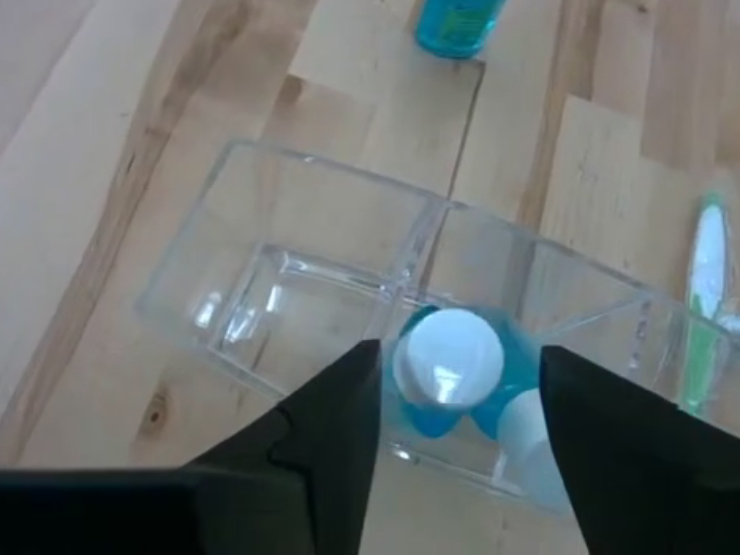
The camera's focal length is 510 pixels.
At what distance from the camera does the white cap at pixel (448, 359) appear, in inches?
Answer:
The white cap at pixel (448, 359) sits about 4.4 in away.
